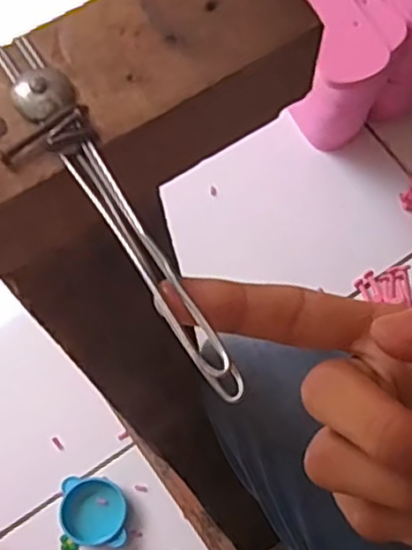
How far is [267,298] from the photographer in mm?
215

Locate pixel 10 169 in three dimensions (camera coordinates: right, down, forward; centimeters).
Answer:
(-6.3, -3.3, 23.3)

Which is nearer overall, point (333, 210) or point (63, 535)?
point (63, 535)

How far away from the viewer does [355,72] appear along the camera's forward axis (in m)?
0.675

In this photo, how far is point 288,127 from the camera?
0.870 metres

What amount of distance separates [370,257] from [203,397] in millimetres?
450

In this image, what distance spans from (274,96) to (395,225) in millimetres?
623

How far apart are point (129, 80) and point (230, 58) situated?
0.036 metres

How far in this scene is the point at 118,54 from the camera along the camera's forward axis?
0.817ft

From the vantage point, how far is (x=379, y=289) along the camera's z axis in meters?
0.787

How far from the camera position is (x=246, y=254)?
87.5 cm

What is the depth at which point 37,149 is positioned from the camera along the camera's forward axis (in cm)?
23.4

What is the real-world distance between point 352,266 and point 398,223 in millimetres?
78

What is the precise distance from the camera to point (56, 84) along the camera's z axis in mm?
241

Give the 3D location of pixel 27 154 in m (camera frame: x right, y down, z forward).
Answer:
(-0.057, -0.038, 0.234)

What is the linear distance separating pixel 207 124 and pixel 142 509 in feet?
1.832

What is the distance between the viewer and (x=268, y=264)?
0.874 meters

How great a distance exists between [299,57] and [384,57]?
0.456m

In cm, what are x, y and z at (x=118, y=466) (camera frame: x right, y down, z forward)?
(-9.6, 21.2, 73.7)
